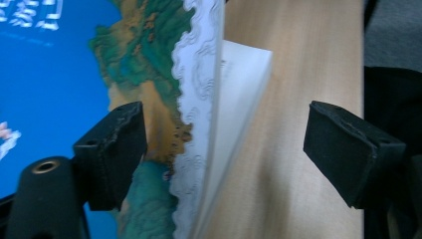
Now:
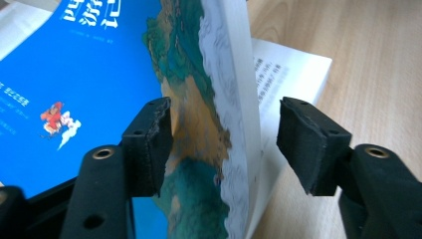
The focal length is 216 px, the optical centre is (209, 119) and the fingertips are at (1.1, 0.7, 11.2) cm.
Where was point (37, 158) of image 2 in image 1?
out of view
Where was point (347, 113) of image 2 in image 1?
[290, 101]
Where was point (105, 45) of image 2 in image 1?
[42, 48]
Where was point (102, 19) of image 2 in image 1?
[37, 21]
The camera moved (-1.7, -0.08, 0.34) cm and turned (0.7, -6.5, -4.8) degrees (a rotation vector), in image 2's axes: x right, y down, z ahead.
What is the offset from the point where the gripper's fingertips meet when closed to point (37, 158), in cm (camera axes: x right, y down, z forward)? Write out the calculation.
Match in image 1: out of view, so can't triangulate
Estimated depth ≈ 13.2 cm
Right of the camera ≈ -10.7 cm
Down from the camera ≈ 2.5 cm
From the fingertips = (right, down, depth) − fingertips = (-10.7, 2.5, 13.2) − (1.1, 0.7, 11.2) = (-11.8, 1.8, 2.0) cm
Between the fingers? no
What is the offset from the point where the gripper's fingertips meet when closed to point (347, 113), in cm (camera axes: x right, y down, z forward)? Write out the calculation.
Match in image 1: (290, 101)
Lens distortion: small
Without the rotation = (290, 101) rotated by (-0.7, 6.5, 4.8) degrees = (320, 111)
Shift in x = 320 − 347 = -27 px
Pixels from centre = 320 − 209 = 111 px
Depth = (focal length × move right − pixels from centre × move ahead) / shift = (216 × (-1.7) − 111 × 0.34) / (-27) = (-367.2 − 37.74) / (-27) = -404.94 / (-27) = 15.0 cm
Right of the camera = (x − centre x) × depth / focal length = (347 − 209) × 15.0 / 216 = 9.6 cm
Down from the camera = (y − centre y) × depth / focal length = (113 − 119) × 15.0 / 216 = -0.4 cm
From the fingertips = (right, down, depth) − fingertips = (9.6, -0.4, 15.0) − (1.1, 0.7, 11.2) = (8.5, -1.1, 3.8) cm
Between the fingers? no
